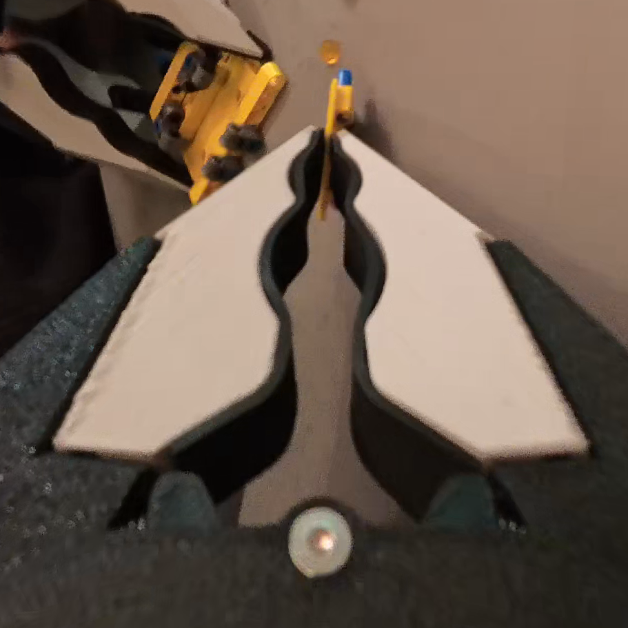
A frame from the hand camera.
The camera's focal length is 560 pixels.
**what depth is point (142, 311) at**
Approx. 84 millimetres.

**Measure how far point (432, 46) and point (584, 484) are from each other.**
Approx. 121 millimetres.

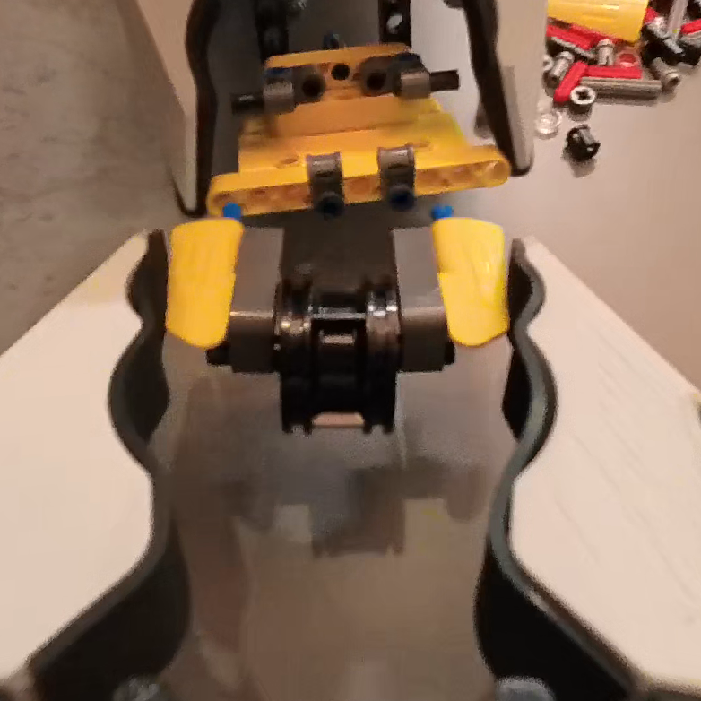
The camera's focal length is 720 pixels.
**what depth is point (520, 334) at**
Approx. 108 millimetres.

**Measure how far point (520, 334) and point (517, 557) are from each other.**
Approx. 42 millimetres.

